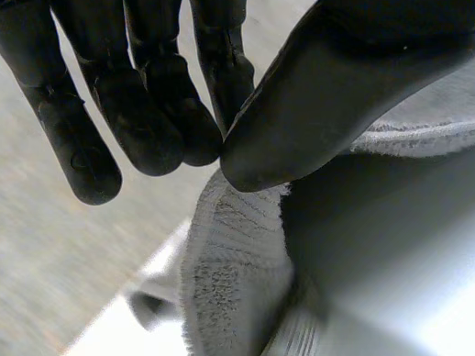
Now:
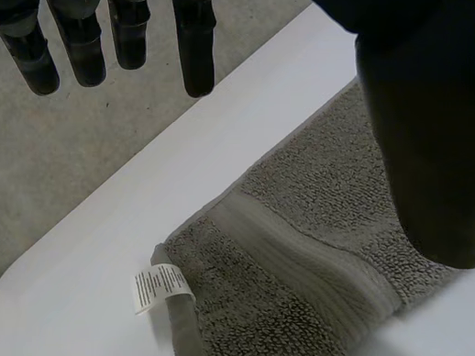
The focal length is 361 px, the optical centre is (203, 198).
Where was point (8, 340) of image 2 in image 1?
out of view
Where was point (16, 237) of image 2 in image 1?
[49, 340]
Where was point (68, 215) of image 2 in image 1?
[108, 307]
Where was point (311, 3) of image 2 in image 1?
hidden
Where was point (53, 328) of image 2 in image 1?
out of view
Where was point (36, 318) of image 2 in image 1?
out of view
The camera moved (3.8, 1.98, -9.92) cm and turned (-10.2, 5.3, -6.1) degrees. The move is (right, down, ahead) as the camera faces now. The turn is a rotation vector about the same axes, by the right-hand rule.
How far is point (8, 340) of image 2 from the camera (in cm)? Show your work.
Match in image 1: out of view, so can't triangulate
Depth: about 42.6 cm
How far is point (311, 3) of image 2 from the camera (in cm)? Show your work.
Match in image 1: hidden, so can't triangulate
Depth: about 72.0 cm
